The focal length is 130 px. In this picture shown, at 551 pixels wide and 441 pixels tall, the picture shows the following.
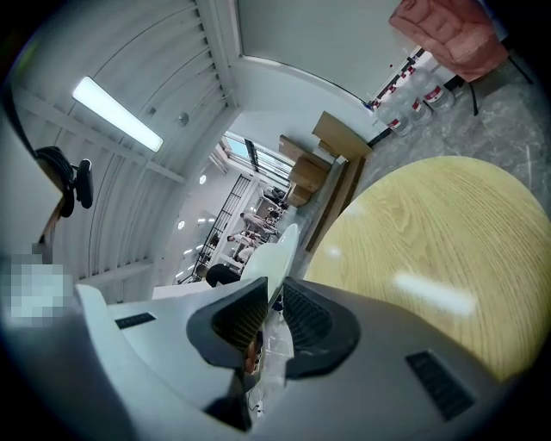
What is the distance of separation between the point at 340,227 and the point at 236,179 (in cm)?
434.1

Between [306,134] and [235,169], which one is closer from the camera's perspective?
[306,134]

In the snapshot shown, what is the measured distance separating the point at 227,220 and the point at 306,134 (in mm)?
3446

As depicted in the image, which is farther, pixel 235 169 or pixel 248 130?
pixel 235 169

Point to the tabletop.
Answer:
(431,232)

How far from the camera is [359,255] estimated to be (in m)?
0.25

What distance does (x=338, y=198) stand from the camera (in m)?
1.78

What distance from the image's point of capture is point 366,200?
0.32 metres

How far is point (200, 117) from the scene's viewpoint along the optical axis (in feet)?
5.17

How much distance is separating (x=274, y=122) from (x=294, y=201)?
6.070ft

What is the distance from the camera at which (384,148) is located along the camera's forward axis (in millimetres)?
1241

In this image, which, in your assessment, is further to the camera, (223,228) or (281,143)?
(223,228)

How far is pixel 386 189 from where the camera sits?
0.26 metres

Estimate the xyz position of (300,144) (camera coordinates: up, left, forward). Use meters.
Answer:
(1.454, -0.473, 2.382)

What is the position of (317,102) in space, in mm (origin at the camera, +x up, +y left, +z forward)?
(1517, -543, 1358)

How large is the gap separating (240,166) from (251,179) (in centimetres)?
58.7

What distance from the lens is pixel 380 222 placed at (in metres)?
0.24

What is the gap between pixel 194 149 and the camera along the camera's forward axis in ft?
6.16
